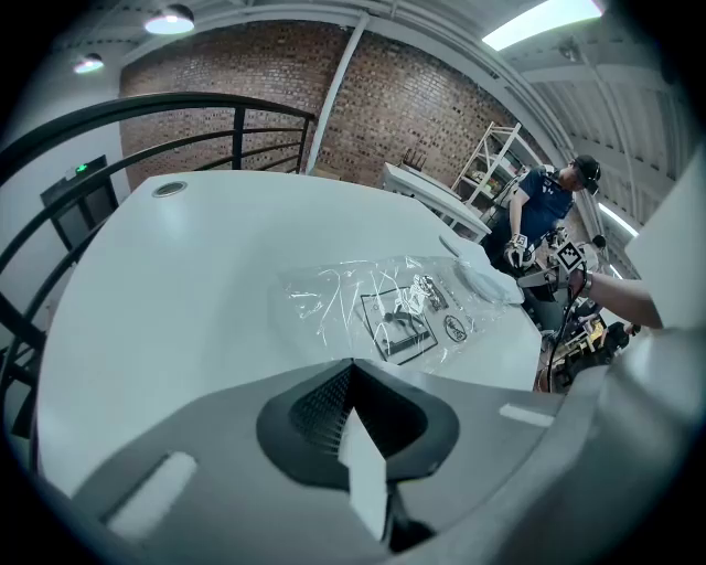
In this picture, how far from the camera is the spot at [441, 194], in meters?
Somewhere near 1.049 m.

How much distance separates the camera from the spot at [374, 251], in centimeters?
Close to 24.4 cm.

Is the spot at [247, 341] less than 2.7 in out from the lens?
No

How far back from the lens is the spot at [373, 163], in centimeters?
I'd estimate 214.5 cm.

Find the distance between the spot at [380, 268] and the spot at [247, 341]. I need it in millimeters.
Just about 171 mm.

